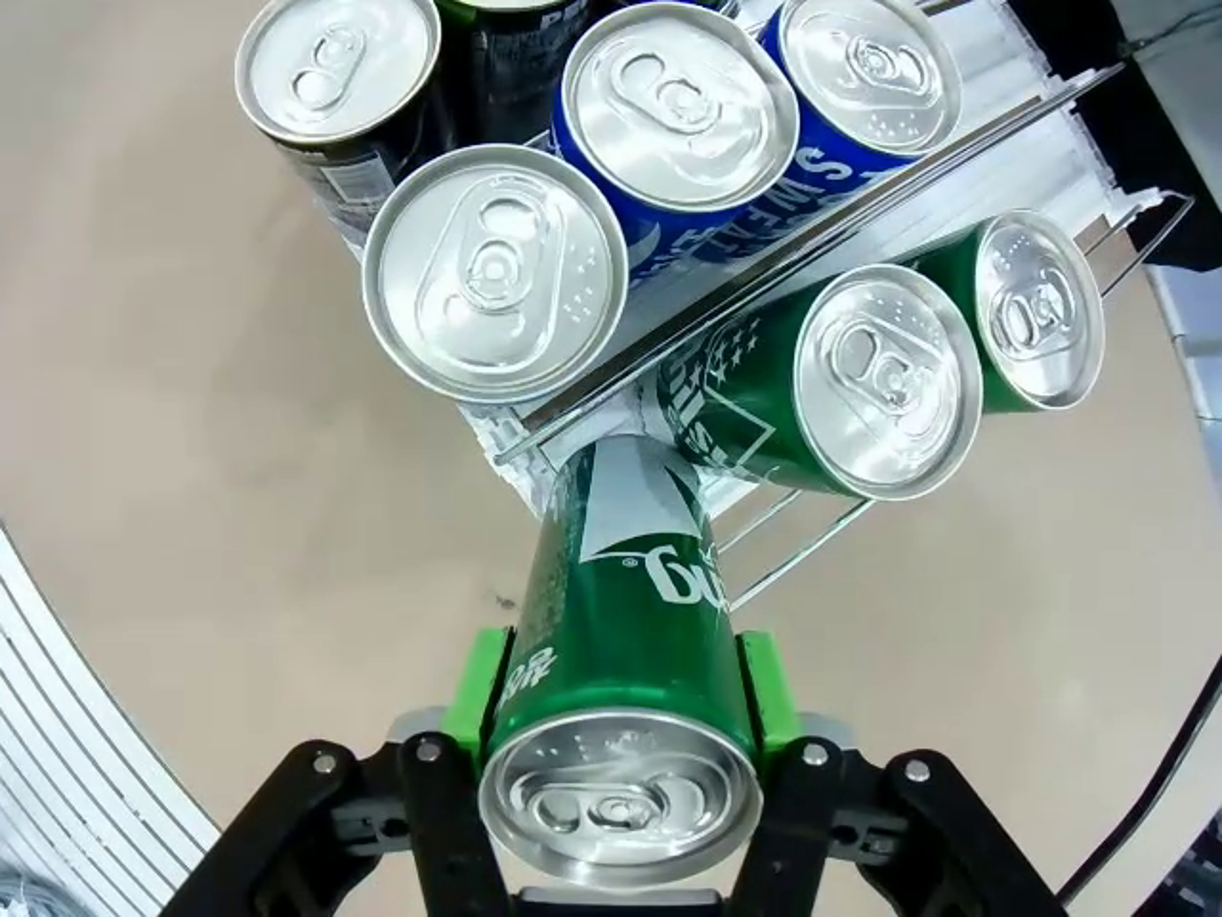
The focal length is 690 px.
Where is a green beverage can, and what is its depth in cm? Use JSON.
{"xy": [617, 784], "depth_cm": 10.4}
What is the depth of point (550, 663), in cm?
11.0
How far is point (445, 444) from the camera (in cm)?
26.8
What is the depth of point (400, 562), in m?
0.27
